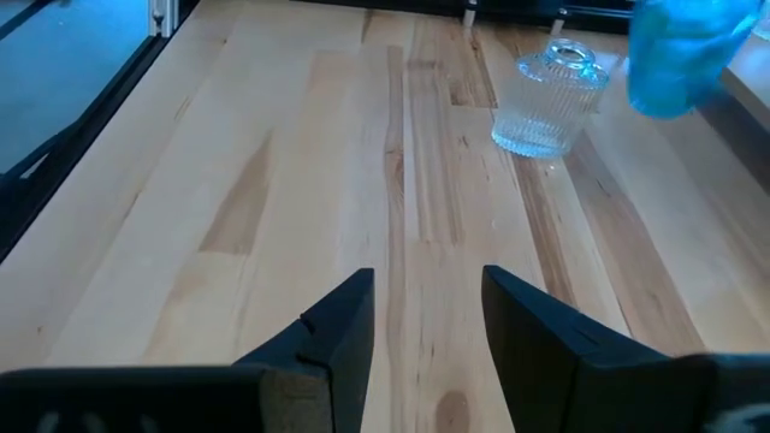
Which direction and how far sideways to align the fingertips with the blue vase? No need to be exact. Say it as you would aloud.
Right by eighteen centimetres.

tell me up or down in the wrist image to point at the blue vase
Up.

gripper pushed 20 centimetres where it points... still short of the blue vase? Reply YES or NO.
NO.

